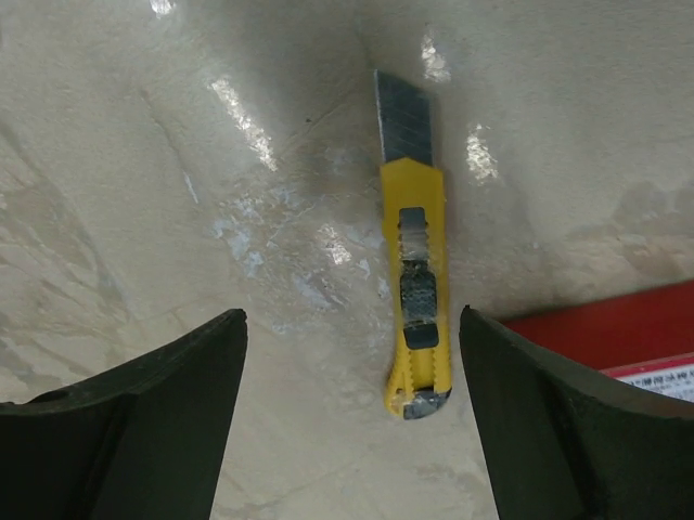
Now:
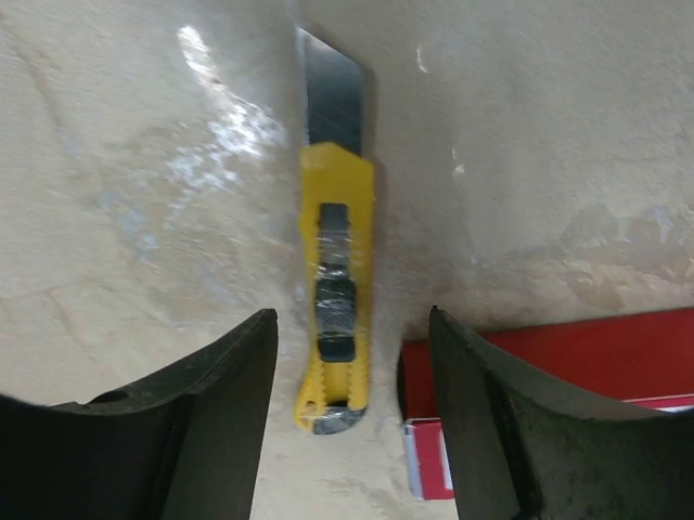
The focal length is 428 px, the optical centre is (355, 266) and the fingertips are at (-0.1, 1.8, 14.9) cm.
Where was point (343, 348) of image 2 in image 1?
[427, 335]
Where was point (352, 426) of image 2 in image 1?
[439, 409]
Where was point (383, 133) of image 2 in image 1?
[448, 145]
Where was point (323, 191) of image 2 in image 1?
[402, 198]
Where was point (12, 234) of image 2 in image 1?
[146, 264]
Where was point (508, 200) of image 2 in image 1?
[561, 189]
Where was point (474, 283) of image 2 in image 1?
[538, 265]
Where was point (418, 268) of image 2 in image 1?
[486, 257]
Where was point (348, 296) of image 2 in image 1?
[429, 286]
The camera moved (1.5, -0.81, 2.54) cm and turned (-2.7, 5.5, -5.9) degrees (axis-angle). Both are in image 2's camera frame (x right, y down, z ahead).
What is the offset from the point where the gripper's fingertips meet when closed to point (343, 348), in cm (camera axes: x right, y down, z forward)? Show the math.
Same point in image 1: (427, 335)
Lens distortion: small
Without the rotation = (427, 335) rotated by (2.7, -5.5, 5.9) degrees = (379, 319)
Shift in x = 379 - 343 = 36 px
Pixels from centre = 379 - 355 = 24 px
Depth = (focal length × move right - pixels from centre × move ahead) / shift = (428 × 1.5 - 24 × 2.54) / 36 = (642 - 60.96) / 36 = 581.04 / 36 = 16.1 cm
Right of the camera = (x - centre x) × depth / focal length = (343 - 355) × 16.1 / 428 = -0.5 cm
Down from the camera = (y - centre y) × depth / focal length = (348 - 266) × 16.1 / 428 = 3.1 cm
Offset = (right, down, depth) - fingertips = (-0.5, 3.1, 16.1) - (-0.1, 1.8, 14.9) = (-0.4, 1.3, 1.2) cm
Between the fingers? maybe
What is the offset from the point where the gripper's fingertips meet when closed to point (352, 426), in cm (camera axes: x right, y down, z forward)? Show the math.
Same point in image 1: (439, 409)
Lens distortion: small
Without the rotation = (439, 409) rotated by (2.7, -5.5, 5.9) degrees = (383, 391)
Shift in y = 391 - 426 = -35 px
Pixels from centre = 391 - 266 = 125 px
Depth = (focal length × move down - pixels from centre × move ahead) / shift = (428 × (-0.81) - 125 × 2.54) / (-35) = (-346.68 - 317.5) / (-35) = -664.18 / (-35) = 19.0 cm
Right of the camera = (x - centre x) × depth / focal length = (352 - 355) × 19.0 / 428 = -0.1 cm
Down from the camera = (y - centre y) × depth / focal length = (426 - 266) × 19.0 / 428 = 7.1 cm
Offset = (right, down, depth) - fingertips = (-0.1, 7.1, 19.0) - (-0.1, 1.8, 14.9) = (0.0, 5.3, 4.1) cm
Between the fingers? no
